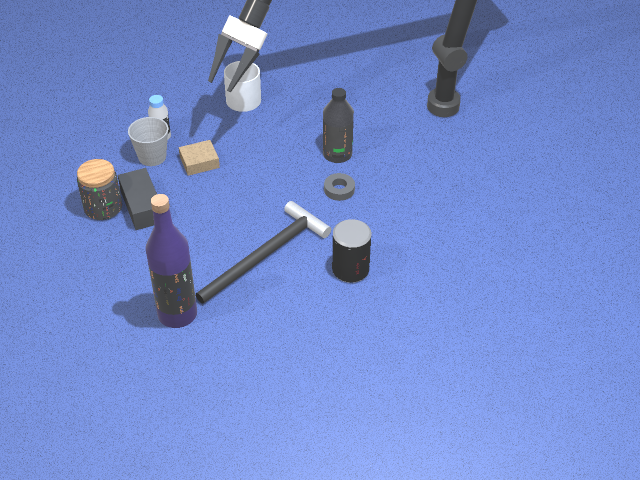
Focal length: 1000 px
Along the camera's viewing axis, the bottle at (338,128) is 2.14 meters out.
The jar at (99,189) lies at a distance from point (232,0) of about 0.85 meters.
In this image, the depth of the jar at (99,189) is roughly 2.02 meters.
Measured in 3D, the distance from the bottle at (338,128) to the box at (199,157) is 0.31 meters.
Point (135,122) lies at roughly 2.18 meters from the camera.
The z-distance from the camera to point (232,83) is 2.05 meters.
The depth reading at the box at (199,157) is 2.17 meters.
